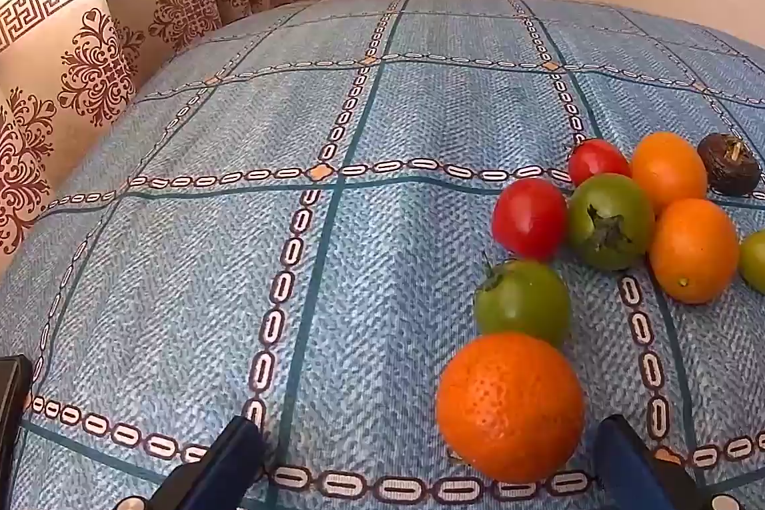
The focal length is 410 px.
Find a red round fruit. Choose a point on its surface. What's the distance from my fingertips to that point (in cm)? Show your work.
Where the fingertips would meet: pixel (423, 414), depth ≈ 13.1 cm
Red round fruit: pixel (530, 207), depth ≈ 13.0 cm
Forward = object depth - fingertip depth = 13.0 - 13.1 = -0.1 cm
Right of the fingertips ≈ 3.5 cm
Down from the fingertips ≈ -6.8 cm
Total distance = √(forward² + right² + down²) = √((-0.1)² + 3.5² + (-6.8)²) = 7.6 cm
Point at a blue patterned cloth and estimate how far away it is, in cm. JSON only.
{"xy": [271, 241], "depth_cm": 15.4}
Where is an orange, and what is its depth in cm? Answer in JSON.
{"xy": [508, 394], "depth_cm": 8.4}
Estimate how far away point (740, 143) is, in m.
0.152
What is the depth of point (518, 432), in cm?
8.2
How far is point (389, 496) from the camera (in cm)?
10.2
